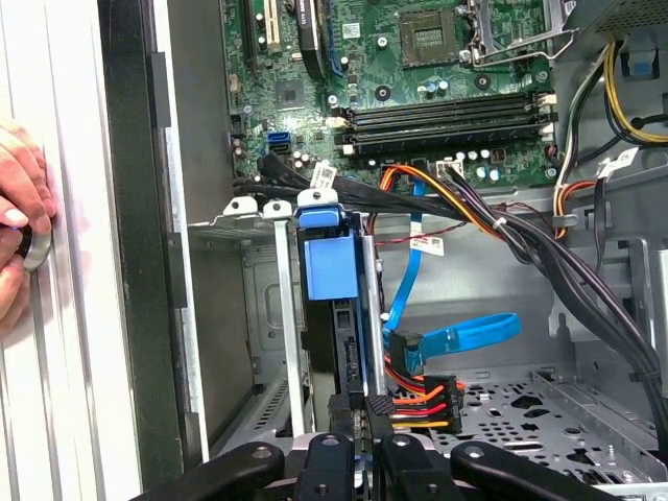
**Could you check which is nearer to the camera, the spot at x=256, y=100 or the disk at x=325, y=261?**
The disk at x=325, y=261

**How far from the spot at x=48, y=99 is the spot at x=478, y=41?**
36.1 cm

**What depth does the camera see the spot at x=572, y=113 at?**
30.0 cm

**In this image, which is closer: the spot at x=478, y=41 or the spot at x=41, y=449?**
The spot at x=478, y=41

